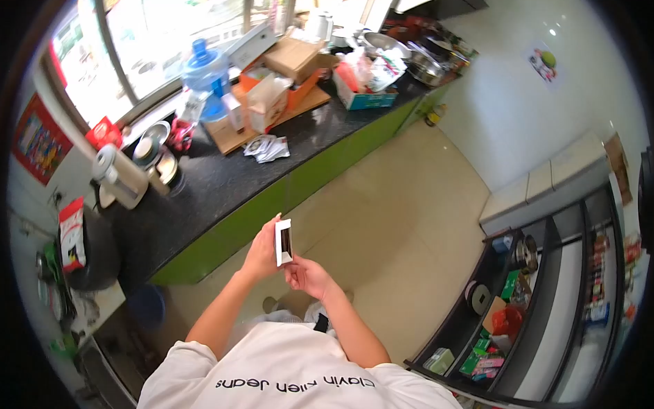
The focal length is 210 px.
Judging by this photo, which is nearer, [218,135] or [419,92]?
[218,135]

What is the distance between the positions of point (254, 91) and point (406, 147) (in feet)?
5.596

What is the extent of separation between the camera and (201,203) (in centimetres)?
66.5

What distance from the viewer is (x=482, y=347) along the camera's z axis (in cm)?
81.0

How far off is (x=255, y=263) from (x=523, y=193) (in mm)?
2317

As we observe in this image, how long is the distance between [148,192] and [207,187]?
305 millimetres

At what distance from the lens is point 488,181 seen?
1.964 m

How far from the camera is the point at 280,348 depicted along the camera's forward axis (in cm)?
30.4

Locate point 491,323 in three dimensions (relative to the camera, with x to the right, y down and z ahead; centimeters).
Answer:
(103.6, 76.3, 87.7)

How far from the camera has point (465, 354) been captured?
2.818 feet

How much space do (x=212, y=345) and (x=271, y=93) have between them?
77.2cm

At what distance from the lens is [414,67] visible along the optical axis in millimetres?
1218

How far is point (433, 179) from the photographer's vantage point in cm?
186.9

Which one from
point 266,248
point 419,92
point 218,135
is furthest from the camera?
point 419,92

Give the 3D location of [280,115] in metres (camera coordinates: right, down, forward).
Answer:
(-0.194, -0.362, 0.804)

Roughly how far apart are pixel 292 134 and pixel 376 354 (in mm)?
814

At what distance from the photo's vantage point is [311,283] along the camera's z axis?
1.483ft

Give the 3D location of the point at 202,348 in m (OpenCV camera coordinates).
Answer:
(-0.222, 0.254, 0.263)

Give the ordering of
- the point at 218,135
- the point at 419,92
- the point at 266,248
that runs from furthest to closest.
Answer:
the point at 419,92, the point at 218,135, the point at 266,248

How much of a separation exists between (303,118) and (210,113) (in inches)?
16.66

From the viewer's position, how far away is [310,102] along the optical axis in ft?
2.963
